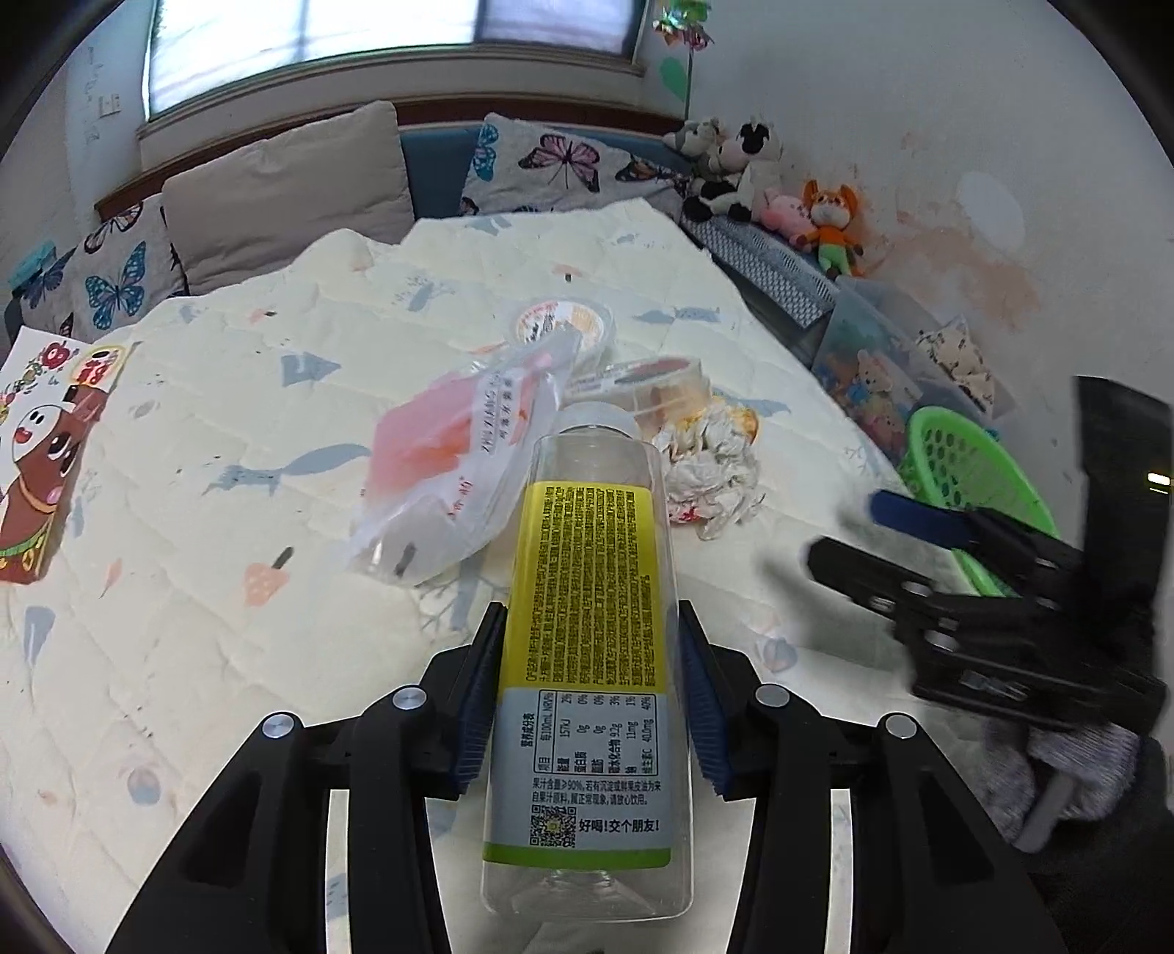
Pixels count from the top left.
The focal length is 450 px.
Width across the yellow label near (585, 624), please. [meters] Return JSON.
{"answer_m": 0.04}

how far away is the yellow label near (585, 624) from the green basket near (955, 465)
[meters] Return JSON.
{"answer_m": 0.53}

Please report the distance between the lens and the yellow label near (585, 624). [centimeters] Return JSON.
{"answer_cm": 10}

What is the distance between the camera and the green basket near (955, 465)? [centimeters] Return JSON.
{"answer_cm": 40}

